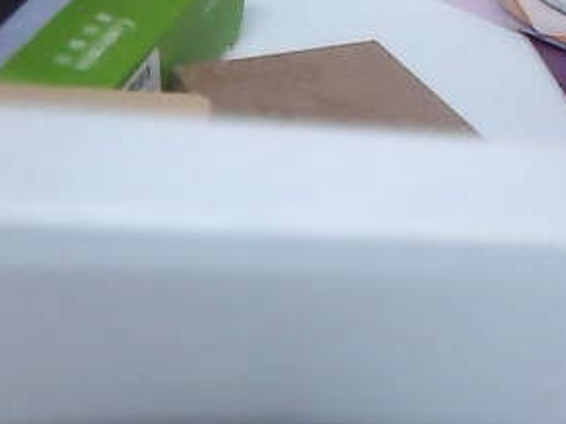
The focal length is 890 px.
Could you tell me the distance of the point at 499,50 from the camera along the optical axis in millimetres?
396

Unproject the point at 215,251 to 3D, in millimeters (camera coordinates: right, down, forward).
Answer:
(-6, 3, 80)

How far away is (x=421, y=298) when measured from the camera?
0.08m

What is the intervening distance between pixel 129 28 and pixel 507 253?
207mm

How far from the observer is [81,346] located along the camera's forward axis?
3.29 inches

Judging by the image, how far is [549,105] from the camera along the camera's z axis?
14.24 inches

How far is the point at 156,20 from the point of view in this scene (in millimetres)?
275

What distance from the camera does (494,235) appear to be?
3.20 inches

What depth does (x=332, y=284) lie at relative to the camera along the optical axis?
0.08 metres

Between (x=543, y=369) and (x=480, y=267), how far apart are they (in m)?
0.01

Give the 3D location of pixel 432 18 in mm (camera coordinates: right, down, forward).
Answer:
(70, -91, 411)

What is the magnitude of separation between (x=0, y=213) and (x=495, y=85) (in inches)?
12.51

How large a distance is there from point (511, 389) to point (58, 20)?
0.21 meters

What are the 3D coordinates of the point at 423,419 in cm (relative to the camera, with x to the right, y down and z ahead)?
(1.4, 2.1, 9.2)

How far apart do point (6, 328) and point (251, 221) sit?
0.93 inches

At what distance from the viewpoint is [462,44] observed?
0.39m

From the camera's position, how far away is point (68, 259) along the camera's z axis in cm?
7.9

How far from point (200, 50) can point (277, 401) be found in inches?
9.27
